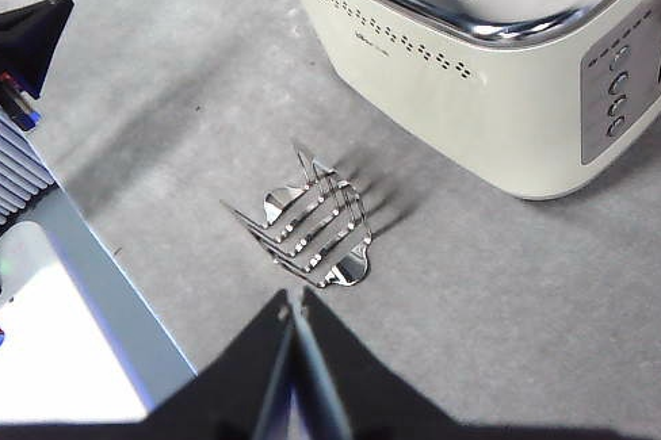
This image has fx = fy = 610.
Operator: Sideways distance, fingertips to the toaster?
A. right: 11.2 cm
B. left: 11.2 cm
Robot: A
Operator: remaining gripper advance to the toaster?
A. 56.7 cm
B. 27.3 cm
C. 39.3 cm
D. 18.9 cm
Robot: D
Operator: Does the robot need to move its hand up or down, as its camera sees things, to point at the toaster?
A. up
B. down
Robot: A
